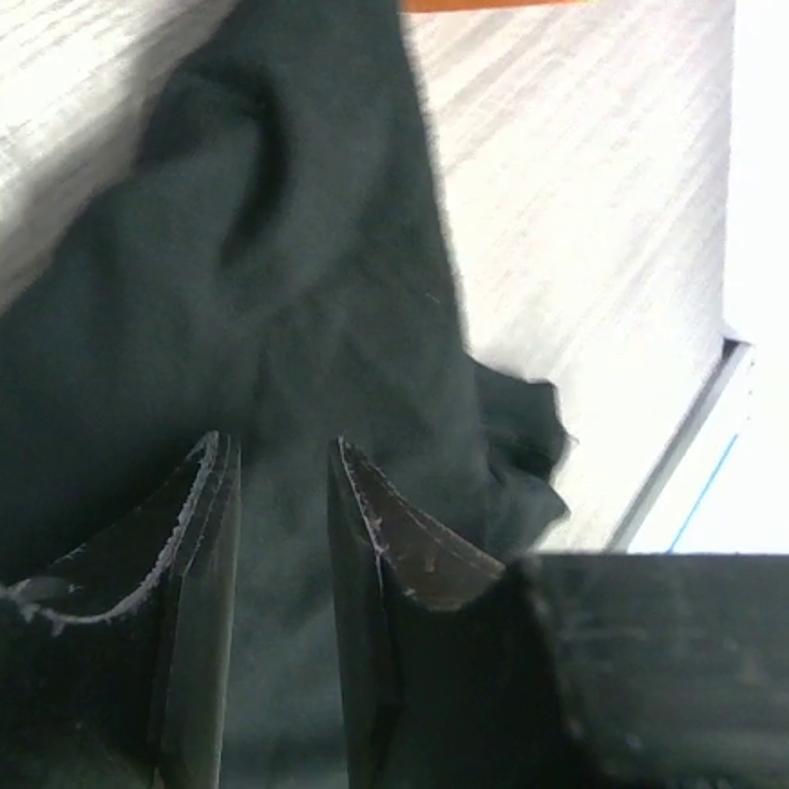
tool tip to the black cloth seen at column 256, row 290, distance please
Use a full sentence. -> Distance from the claw tips to the black cloth is estimated at 0.033 m.
